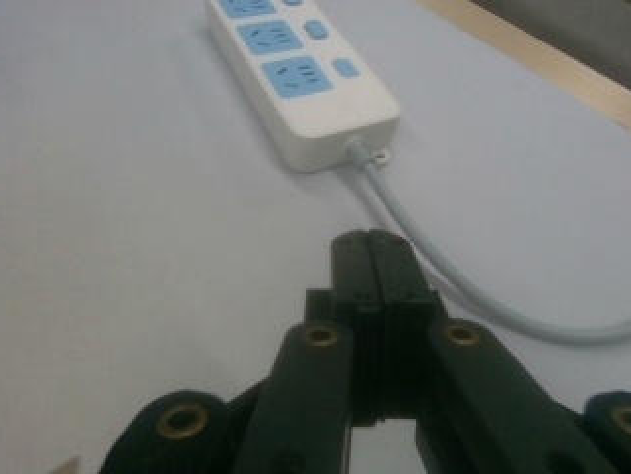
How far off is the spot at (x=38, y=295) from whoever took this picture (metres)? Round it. ~0.19 metres
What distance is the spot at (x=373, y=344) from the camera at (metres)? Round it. ~0.08 metres
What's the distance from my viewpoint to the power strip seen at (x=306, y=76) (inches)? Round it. ~10 inches
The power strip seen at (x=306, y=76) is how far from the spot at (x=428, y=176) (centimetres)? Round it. ~10 centimetres
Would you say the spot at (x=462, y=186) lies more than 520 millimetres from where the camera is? no
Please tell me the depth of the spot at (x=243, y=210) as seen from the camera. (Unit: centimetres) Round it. ~23 centimetres
